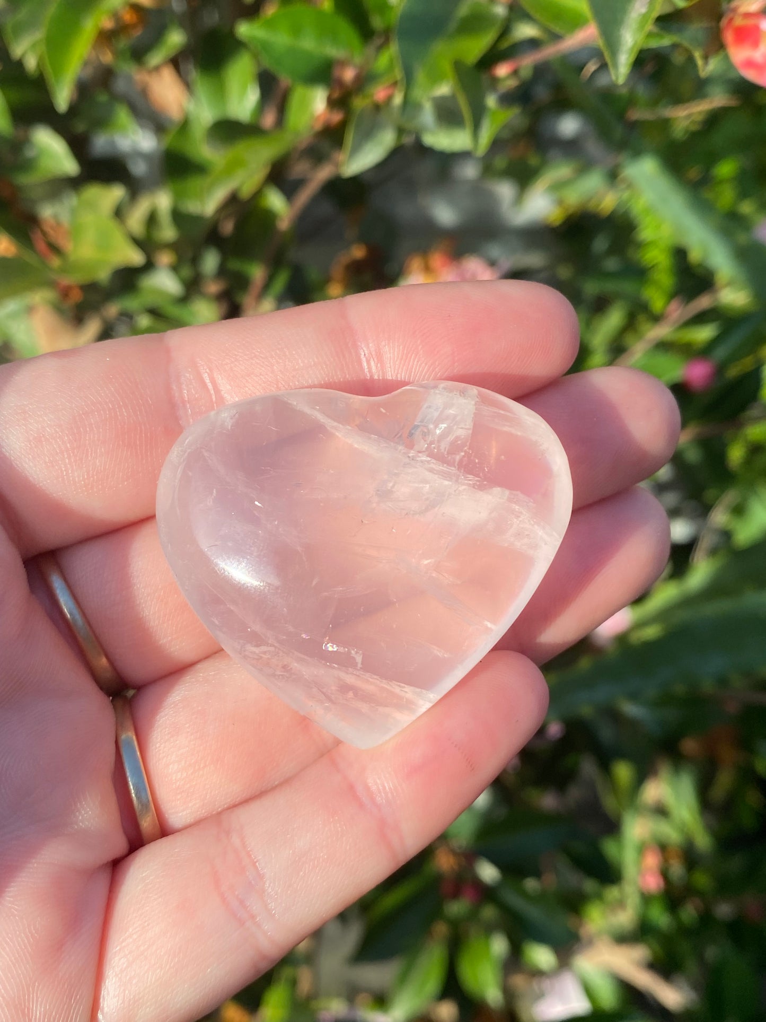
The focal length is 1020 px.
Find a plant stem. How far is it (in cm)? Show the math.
Pixel: (286, 226)
Edge pixels: (241, 314), (333, 154)
Size in pixels = sqrt((333 - 241)^2 + (314 - 154)^2) = 185 px
Physical size ≈ 3.7 cm
Depth = focal length * physical size / size in pixels = 1020 * 3.7 / 185 = 20.4 cm
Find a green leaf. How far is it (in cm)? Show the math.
Pixel: (687, 218)
Edge pixels: (631, 157), (750, 285)
Size in pixels = sqrt((750 - 631)^2 + (285 - 157)^2) = 175 px
Physical size ≈ 3.4 cm
Depth = focal length * physical size / size in pixels = 1020 * 3.4 / 175 = 19.8 cm
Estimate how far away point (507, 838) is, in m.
0.232
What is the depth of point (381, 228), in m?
0.247
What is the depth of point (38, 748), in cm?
16.4
